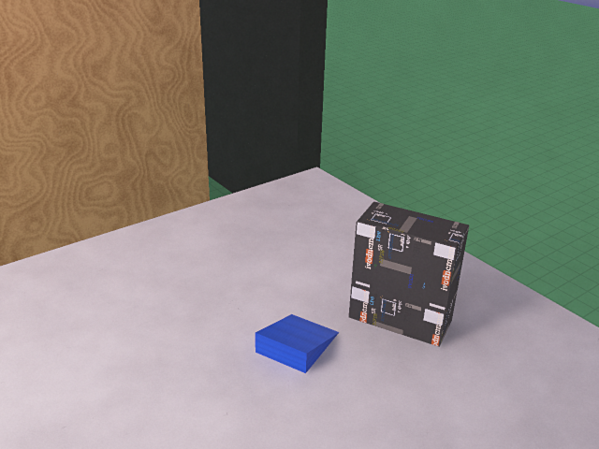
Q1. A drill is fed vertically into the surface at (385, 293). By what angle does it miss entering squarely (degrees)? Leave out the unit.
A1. 90

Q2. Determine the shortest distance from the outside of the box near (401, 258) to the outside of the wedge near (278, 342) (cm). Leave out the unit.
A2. 1.9

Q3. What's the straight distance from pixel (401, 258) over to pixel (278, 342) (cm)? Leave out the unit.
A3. 10.6

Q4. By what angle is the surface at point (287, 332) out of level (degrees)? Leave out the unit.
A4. 20

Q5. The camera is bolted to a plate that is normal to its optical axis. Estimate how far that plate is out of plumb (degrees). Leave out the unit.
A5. 31

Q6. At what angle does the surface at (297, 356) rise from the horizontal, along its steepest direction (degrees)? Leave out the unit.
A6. 90

